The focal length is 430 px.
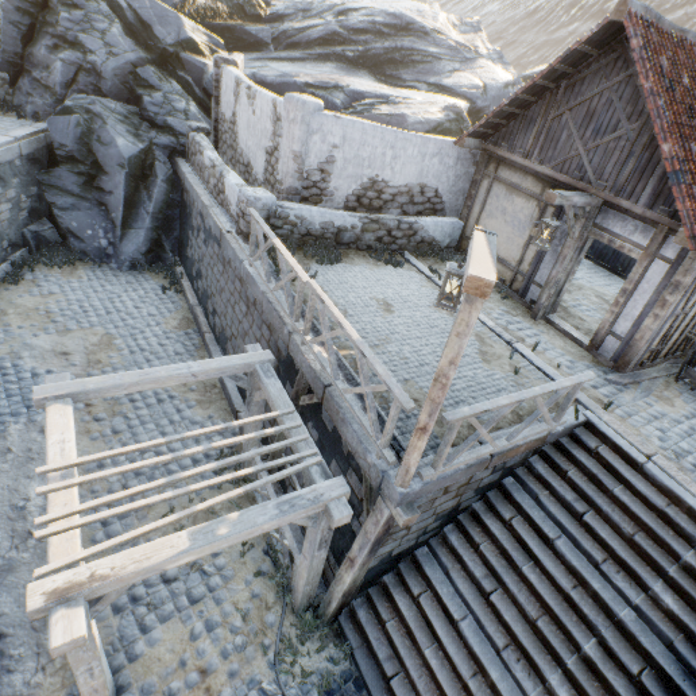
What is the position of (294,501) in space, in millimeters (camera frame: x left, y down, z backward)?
(620, 1822, -5330)

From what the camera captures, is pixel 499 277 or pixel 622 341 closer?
pixel 622 341

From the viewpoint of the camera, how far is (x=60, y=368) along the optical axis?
10627 mm

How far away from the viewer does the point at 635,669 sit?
543 centimetres

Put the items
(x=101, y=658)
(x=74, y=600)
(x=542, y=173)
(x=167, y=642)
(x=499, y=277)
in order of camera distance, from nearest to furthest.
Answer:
1. (x=74, y=600)
2. (x=101, y=658)
3. (x=167, y=642)
4. (x=542, y=173)
5. (x=499, y=277)

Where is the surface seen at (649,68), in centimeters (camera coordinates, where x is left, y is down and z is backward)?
(-504, -468, -666)

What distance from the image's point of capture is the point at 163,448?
30.7 ft

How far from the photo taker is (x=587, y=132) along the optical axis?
817 centimetres

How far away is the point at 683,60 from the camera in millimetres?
7390

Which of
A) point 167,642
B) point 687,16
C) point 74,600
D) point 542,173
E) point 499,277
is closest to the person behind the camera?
point 74,600

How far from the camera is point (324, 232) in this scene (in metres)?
10.7

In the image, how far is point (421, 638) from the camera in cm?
655

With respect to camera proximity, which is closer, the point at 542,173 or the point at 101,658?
the point at 101,658

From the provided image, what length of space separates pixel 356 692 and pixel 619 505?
15.8 feet

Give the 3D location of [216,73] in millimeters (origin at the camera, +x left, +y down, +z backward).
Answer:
(4053, -8557, -13319)

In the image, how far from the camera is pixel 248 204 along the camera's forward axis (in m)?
9.66

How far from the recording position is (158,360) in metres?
11.4

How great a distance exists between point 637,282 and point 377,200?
6346 millimetres

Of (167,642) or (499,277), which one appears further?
(499,277)

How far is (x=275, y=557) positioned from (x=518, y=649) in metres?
4.01

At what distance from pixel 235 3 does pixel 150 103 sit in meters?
10.9

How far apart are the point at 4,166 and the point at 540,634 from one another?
54.4 ft

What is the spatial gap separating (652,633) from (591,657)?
870 mm
